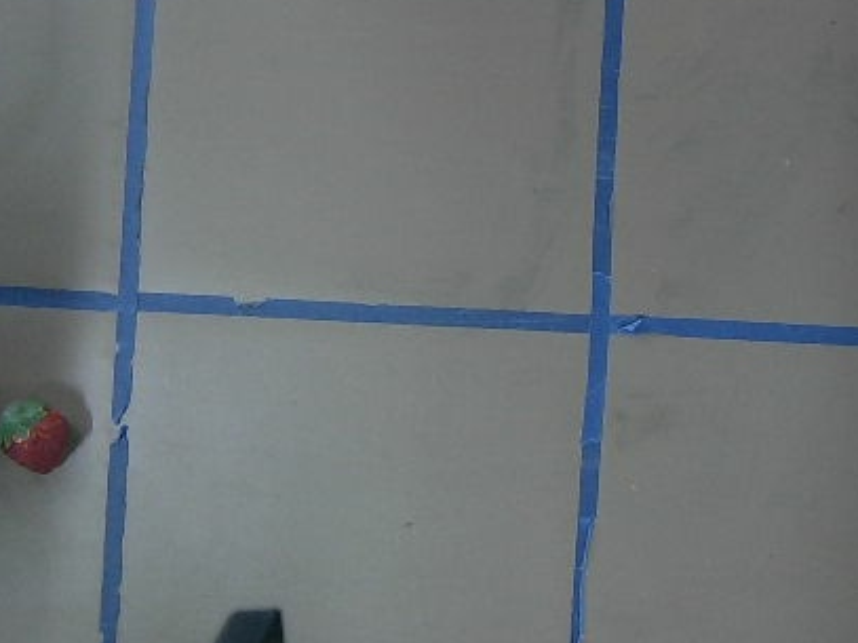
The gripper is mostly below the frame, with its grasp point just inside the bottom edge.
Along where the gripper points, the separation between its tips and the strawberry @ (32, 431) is 306mm.
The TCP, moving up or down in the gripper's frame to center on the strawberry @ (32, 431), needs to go 50mm down.
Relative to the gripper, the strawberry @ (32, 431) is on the left.
